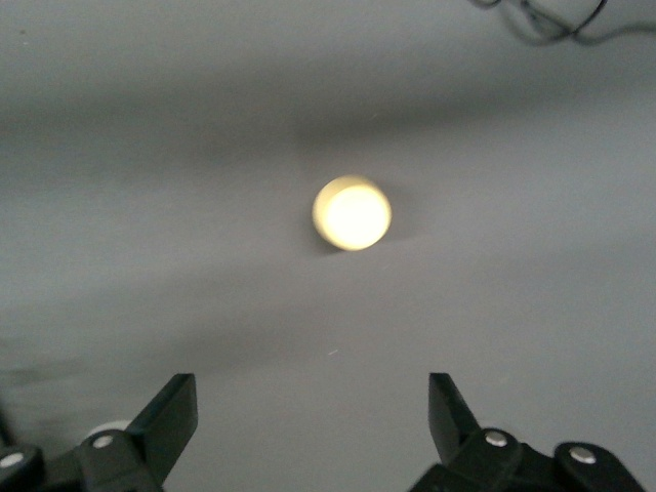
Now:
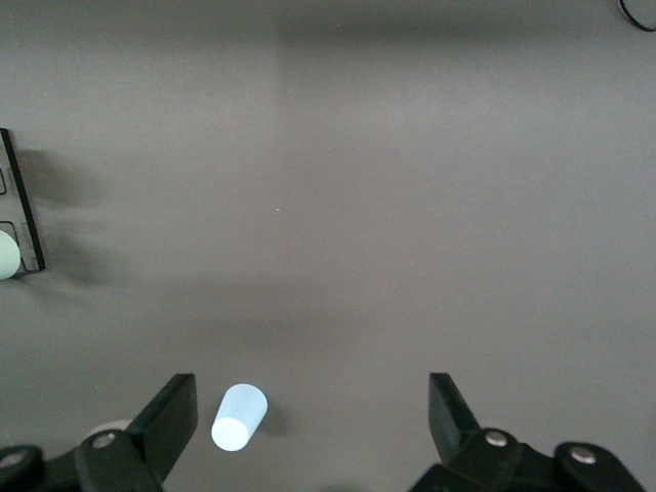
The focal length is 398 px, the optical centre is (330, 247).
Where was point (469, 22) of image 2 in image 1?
[537, 84]
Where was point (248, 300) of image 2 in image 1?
[318, 462]
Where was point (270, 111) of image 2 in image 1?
[309, 232]
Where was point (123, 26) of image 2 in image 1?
[96, 159]
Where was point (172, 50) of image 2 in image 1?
[168, 179]
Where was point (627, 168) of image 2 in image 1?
out of view
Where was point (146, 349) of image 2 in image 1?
out of view
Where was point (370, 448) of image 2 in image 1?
out of view
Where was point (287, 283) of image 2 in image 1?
[363, 431]
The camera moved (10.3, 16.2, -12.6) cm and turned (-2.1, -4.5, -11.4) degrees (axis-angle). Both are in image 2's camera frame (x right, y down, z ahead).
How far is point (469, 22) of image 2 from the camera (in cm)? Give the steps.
In image 1: (537, 84)
Lens distortion: small
With the camera's turn undone = (537, 84) rotated by (2.1, 4.5, 11.4) degrees = (614, 109)
Parallax in x = 614 − 469 = 145 px
Pixels from centre = 614 − 330 = 284 px
Depth = (focal length × move right − pixels from centre × move ahead) ÷ parallax = (398 × 10.3 − 284 × (-12.6)) ÷ 145 = (4099.4 − (-3578.4)) ÷ 145 = 7677.8 ÷ 145 = 53.0 cm
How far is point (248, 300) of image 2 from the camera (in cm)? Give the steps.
In image 1: (318, 462)
Lens distortion: small
With the camera's turn undone = (318, 462) rotated by (2.1, 4.5, 11.4) degrees = (309, 440)
Parallax in y = 440 − 300 = 140 px
Pixels from centre = 440 − 247 = 193 px
Depth = (focal length × move down − pixels from centre × move ahead) ÷ parallax = (398 × 16.2 − 193 × (-12.6)) ÷ 140 = (6447.6 − (-2431.8)) ÷ 140 = 8879.4 ÷ 140 = 63.4 cm
